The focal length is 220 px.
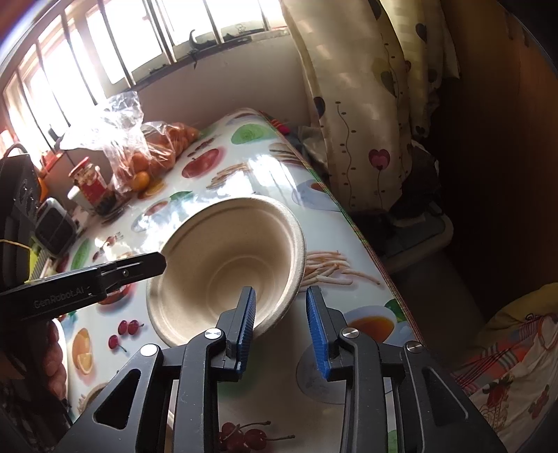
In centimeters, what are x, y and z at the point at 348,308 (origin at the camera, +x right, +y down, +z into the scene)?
(5.2, 5.3, 14.7)

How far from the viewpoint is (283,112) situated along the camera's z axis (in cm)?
57.3

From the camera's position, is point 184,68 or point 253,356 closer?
point 253,356

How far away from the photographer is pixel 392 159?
1.120 ft

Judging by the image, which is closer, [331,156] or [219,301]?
[219,301]

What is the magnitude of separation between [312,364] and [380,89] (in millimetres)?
393

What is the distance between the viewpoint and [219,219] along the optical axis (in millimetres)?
188

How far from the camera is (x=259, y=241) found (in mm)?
183

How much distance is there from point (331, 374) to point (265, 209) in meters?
0.13

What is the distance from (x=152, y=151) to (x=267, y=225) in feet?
1.18

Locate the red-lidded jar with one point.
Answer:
[87,181]

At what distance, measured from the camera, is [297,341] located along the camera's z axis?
0.472ft

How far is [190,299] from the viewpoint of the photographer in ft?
0.55

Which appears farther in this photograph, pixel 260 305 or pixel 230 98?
pixel 230 98

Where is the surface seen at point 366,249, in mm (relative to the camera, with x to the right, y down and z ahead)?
(79, 11, 182)

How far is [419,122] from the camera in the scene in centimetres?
54.1

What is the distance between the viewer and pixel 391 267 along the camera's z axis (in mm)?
521

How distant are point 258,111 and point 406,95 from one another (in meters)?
0.37
